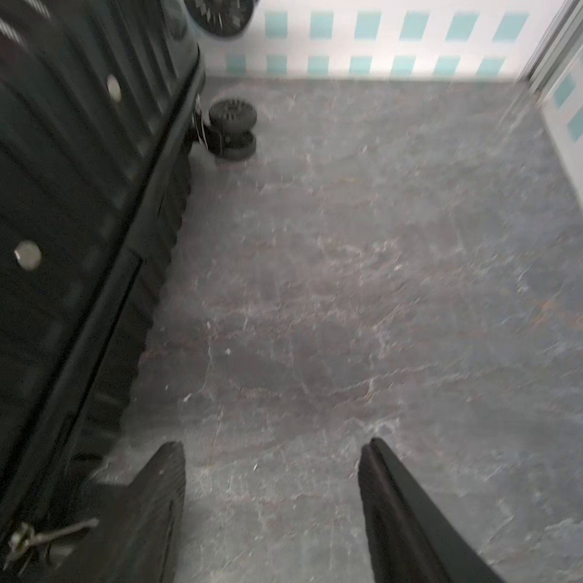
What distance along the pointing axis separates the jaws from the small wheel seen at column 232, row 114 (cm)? Around 34.7 cm to go.
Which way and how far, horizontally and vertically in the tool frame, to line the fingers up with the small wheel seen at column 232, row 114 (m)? Shift 0.049 m left and 0.082 m up.
